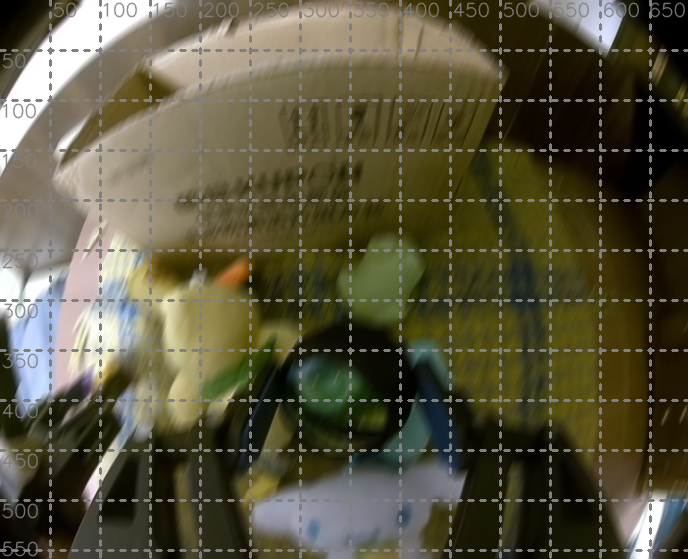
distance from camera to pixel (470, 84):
8 cm
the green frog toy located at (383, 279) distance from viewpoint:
17 cm
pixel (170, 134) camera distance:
8 cm
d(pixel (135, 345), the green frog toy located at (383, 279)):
24 cm
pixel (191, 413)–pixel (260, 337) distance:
8 cm
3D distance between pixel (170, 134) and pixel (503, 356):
26 cm
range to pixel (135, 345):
19 cm
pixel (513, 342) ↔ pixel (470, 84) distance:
18 cm
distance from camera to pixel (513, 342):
18 cm
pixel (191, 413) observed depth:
16 cm
